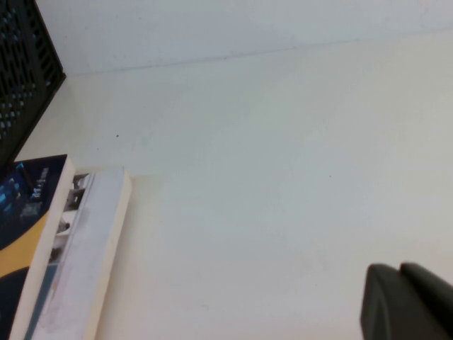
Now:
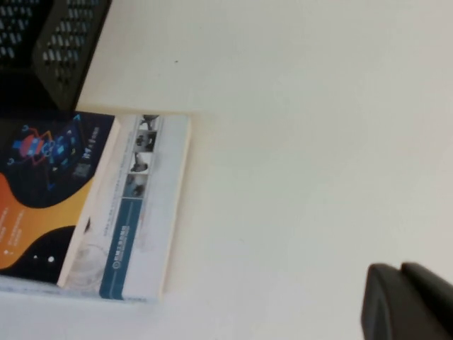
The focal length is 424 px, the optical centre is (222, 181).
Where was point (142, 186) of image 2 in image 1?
[59, 249]
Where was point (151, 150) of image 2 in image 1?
[76, 208]
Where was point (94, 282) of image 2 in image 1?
out of view
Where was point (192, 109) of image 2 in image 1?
[134, 172]
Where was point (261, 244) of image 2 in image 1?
[230, 304]
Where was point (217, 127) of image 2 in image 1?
[165, 184]
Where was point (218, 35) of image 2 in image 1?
[163, 107]
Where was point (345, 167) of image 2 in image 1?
[326, 198]
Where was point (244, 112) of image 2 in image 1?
[196, 166]
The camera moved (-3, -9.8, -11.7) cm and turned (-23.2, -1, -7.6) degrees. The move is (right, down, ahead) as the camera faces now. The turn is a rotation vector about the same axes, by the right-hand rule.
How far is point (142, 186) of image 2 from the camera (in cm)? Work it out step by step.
Match in image 1: (59, 249)
Lens distortion: small
With the camera's turn undone = (59, 249) rotated by (23.2, 1, 7.6) degrees = (67, 53)
Disparity in y = 53 - 186 = -133 px
Pixels from centre = 53 - 181 = -128 px
Depth = (focal length × move down - pixels from centre × move ahead) / disparity = (424 × (-9.8) - (-128) × (-11.7)) / (-133) = (-4155.2 - 1497.6) / (-133) = -5652.8 / (-133) = 42.5 cm
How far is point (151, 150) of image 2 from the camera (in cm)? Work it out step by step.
Match in image 1: (76, 208)
Lens distortion: small
With the camera's turn undone = (76, 208) rotated by (23.2, 1, 7.6) degrees = (84, 10)
Disparity in y = 10 - 150 = -140 px
Pixels from centre = 10 - 181 = -171 px
Depth = (focal length × move down - pixels from centre × move ahead) / disparity = (424 × (-9.8) - (-171) × (-11.7)) / (-140) = (-4155.2 - 2000.7) / (-140) = -6155.9 / (-140) = 44.0 cm
